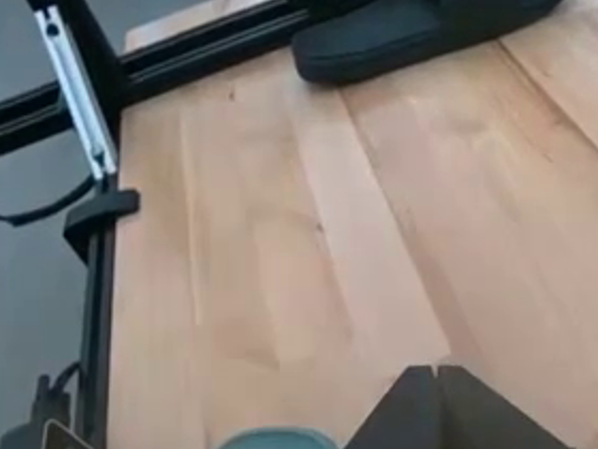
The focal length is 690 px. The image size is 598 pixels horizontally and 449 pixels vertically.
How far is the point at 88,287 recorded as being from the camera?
0.509 meters

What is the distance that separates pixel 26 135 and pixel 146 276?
0.284 metres

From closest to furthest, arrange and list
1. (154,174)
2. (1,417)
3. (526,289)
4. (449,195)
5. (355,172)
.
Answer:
(526,289) < (449,195) < (355,172) < (154,174) < (1,417)

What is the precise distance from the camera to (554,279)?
14.45 inches

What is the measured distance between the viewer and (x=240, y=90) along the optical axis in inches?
25.33

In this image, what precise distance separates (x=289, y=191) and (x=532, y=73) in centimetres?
20.4

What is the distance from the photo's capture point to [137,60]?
708 mm

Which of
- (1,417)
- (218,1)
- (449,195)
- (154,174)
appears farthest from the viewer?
(1,417)

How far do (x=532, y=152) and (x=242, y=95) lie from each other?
0.286 meters

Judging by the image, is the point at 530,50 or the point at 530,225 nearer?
the point at 530,225

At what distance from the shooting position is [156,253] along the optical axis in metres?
0.508

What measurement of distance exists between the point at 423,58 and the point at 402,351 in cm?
29.6

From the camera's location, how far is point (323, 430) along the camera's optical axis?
0.350 metres

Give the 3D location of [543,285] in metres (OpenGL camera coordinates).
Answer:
(0.134, -0.033, -0.366)

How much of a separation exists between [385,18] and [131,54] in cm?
26.8

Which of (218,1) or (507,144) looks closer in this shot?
(507,144)

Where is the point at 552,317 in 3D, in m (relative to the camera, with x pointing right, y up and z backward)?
(0.133, -0.049, -0.349)

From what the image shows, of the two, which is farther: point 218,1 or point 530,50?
point 218,1

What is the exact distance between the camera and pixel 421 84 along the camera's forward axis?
0.554m

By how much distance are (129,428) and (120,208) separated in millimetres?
208

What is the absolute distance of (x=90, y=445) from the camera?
0.396 meters

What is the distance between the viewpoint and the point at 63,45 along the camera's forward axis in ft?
2.043

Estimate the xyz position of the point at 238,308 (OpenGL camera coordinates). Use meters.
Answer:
(-0.037, -0.053, -0.438)
